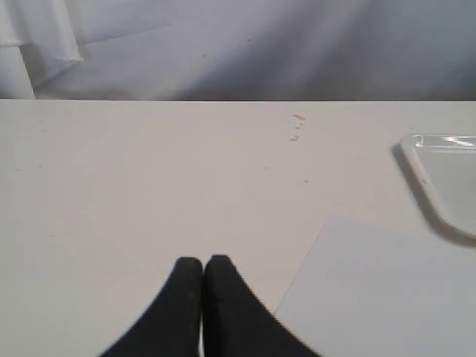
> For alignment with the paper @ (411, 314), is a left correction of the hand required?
no
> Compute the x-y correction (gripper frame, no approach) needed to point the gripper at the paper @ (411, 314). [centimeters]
15.0 cm right; 14.0 cm down
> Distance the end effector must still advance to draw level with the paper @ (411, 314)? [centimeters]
around 19.2 cm
